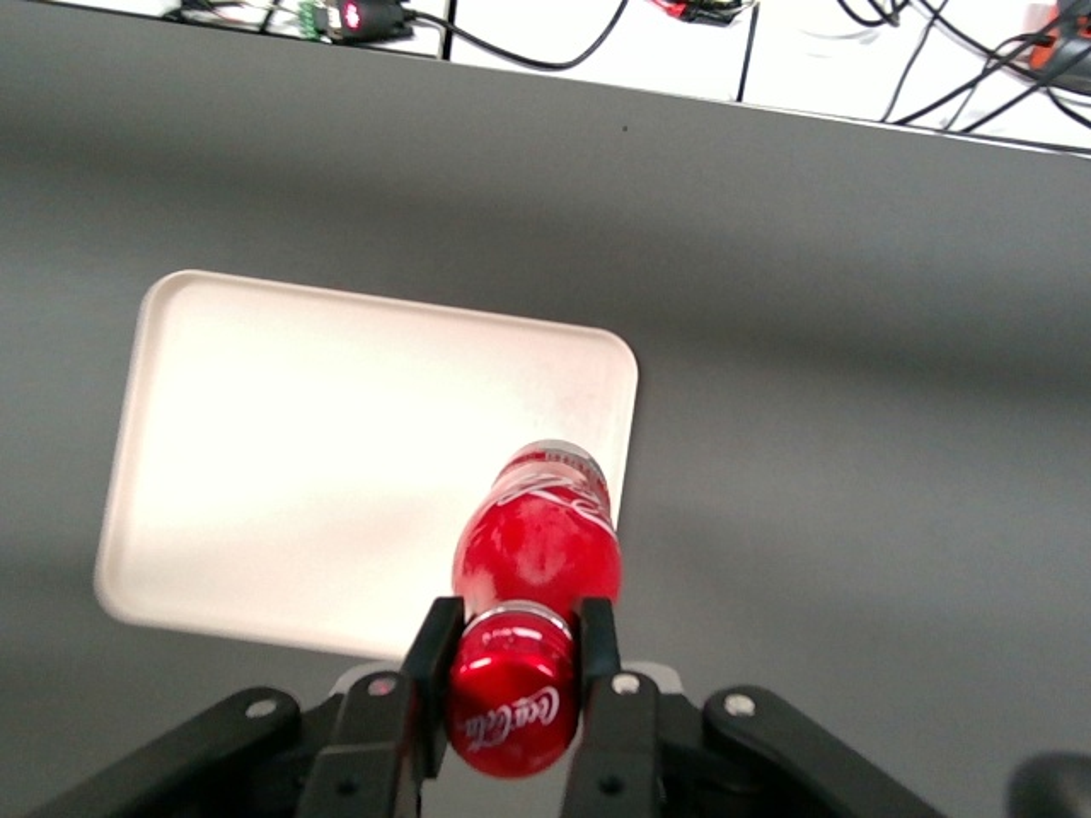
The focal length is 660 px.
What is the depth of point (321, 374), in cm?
50.0
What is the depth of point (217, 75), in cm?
50.3
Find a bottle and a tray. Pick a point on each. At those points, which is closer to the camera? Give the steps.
Bottle: pixel (537, 549), depth: about 16.1 cm
Tray: pixel (292, 479), depth: about 49.6 cm
Compare the depths: 16.1 < 49.6
Closer to the camera: bottle
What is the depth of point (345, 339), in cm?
50.1
